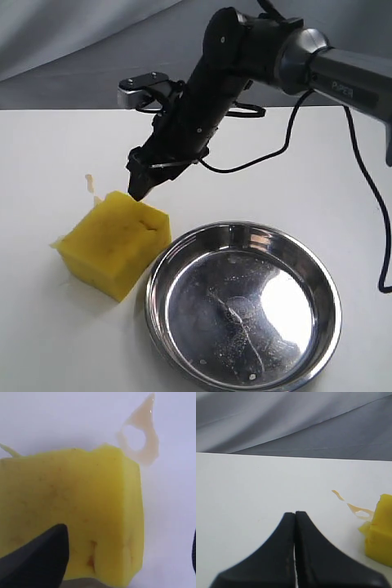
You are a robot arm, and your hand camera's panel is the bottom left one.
State the up/down offset of the spill at [142, 436] from the gripper's pointing line in the gripper's frame. -> up by 0.048 meters
Sideways, where's the spill at [142, 436] compared to the fingertips? -> right by 0.014 meters
